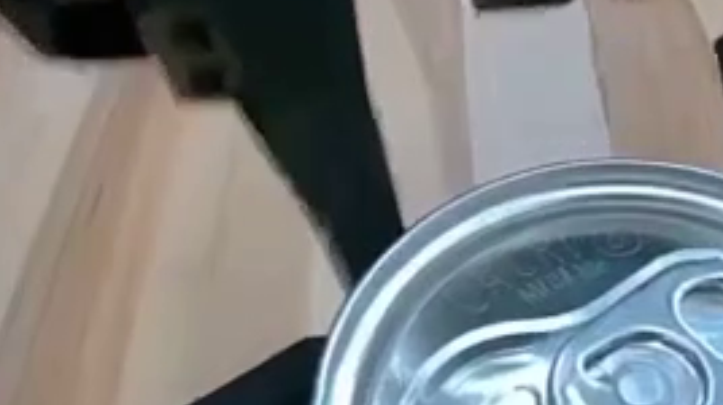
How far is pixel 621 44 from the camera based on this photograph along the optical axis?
305mm

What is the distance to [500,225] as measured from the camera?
95mm

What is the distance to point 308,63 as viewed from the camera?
0.430ft

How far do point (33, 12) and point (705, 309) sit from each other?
110mm

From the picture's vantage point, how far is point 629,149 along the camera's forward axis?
0.264 meters

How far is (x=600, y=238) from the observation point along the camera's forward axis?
0.306 feet

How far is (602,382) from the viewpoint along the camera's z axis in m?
0.083

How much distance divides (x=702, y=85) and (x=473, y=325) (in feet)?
0.743

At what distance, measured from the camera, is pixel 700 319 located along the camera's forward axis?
0.086 metres

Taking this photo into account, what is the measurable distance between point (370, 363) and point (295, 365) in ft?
0.048

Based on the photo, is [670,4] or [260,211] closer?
[260,211]

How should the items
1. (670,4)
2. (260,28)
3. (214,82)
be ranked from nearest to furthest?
(260,28)
(214,82)
(670,4)

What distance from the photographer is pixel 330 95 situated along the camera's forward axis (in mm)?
133

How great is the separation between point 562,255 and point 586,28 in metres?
0.239

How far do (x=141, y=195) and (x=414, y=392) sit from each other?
20.3cm

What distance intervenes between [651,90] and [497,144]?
2.29 inches

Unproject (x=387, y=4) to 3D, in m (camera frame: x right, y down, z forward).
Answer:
(0.011, -0.074, 0.338)

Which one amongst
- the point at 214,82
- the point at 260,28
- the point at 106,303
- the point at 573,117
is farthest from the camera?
the point at 573,117

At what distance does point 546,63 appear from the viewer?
11.88 inches

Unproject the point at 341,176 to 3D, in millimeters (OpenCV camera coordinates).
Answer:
(-2, -4, 135)

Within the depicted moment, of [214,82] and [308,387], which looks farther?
[214,82]

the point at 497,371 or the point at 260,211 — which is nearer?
the point at 497,371

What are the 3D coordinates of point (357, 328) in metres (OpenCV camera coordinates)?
(0.000, 0.013, 0.090)
